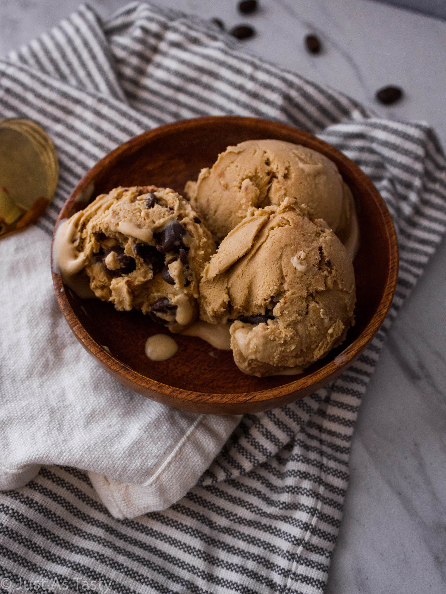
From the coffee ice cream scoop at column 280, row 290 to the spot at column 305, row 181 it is 49 millimeters.
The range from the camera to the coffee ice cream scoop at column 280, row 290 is 292 millimeters.
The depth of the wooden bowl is 315 millimeters.
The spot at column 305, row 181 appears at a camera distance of 310 millimeters.
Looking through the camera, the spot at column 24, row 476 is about 308 millimeters away.
